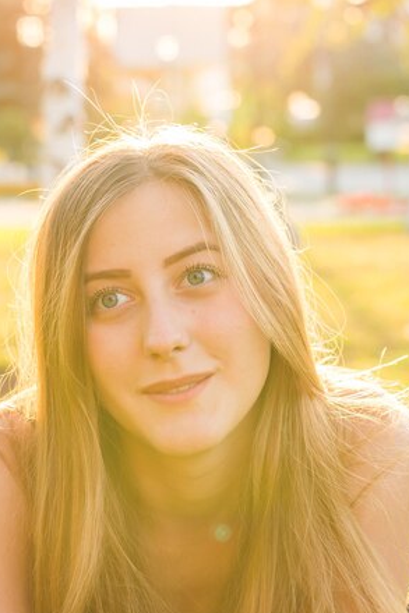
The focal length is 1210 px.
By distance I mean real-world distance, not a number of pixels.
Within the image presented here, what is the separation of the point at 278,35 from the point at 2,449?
3888 centimetres

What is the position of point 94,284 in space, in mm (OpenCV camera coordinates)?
(-225, -44, 2469)

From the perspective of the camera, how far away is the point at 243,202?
99.9 inches

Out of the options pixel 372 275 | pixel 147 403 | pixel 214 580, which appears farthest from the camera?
pixel 372 275

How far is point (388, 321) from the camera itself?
9.85 m

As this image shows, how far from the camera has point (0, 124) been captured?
41.5 m

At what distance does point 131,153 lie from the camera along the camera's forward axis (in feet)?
8.32

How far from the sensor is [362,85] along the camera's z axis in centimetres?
4768

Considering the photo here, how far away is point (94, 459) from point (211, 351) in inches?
14.9

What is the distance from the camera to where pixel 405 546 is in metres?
2.61

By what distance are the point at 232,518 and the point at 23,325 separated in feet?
2.16

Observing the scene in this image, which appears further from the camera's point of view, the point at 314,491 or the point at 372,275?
the point at 372,275

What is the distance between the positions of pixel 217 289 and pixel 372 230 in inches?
652

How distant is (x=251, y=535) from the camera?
8.88ft

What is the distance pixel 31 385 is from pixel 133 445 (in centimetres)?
28

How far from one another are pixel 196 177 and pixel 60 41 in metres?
5.26

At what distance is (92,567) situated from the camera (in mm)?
2553

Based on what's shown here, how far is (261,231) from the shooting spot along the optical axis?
2.54 metres

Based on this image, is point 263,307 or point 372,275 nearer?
point 263,307

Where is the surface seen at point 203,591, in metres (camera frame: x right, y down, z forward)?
(0.00, 0.67, 2.85)

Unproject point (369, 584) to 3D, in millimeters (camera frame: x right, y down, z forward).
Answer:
(337, 569, 2500)

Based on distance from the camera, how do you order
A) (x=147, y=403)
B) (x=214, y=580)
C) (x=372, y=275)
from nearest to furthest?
(x=147, y=403) → (x=214, y=580) → (x=372, y=275)
